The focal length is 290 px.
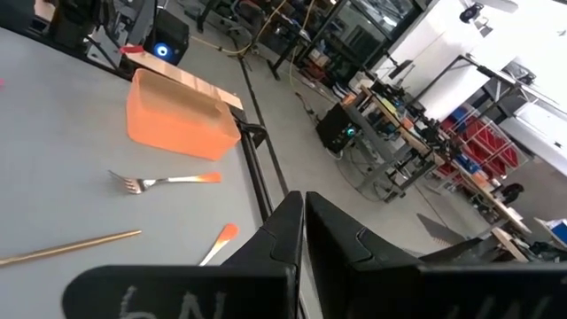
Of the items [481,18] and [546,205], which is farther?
[546,205]

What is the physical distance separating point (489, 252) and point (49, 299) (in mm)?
2918

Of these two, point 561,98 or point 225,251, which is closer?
point 225,251

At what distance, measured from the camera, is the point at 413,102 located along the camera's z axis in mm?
3653

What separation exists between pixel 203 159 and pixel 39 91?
0.850 ft

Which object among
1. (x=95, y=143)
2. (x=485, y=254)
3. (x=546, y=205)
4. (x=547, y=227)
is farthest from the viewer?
(x=546, y=205)

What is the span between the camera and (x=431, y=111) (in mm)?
4281

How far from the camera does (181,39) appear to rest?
1.88 m

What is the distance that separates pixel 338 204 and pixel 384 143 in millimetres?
1070

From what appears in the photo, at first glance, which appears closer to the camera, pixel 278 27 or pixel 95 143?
pixel 95 143

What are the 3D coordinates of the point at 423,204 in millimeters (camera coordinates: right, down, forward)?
(2162, 726, 4397)

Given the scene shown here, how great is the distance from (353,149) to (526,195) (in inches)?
136.57

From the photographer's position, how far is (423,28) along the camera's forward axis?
176.79 inches

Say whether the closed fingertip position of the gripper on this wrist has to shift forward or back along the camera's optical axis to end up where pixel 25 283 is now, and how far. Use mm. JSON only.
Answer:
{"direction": "forward", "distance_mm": 143}

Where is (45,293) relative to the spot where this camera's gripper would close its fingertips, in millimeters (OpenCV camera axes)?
(-223, 105, 147)

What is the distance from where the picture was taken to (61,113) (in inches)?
15.98

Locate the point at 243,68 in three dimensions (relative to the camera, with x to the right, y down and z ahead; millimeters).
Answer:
(-524, -1193, 3902)

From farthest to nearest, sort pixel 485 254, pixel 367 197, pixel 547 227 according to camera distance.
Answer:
pixel 547 227, pixel 367 197, pixel 485 254

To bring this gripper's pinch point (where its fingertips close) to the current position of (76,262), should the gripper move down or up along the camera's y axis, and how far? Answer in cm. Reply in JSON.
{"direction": "down", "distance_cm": 8.8}

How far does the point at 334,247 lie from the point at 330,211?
0.02 metres

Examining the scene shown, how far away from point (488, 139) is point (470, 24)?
88.44 inches

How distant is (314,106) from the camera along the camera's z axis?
4.67 m

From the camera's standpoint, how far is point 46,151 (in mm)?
351

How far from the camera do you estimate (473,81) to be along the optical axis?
4.02 metres

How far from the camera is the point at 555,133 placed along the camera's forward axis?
15.313 ft

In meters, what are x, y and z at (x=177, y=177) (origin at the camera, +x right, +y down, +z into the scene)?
(-0.166, 0.033, 0.459)

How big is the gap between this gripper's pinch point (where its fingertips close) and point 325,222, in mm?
29
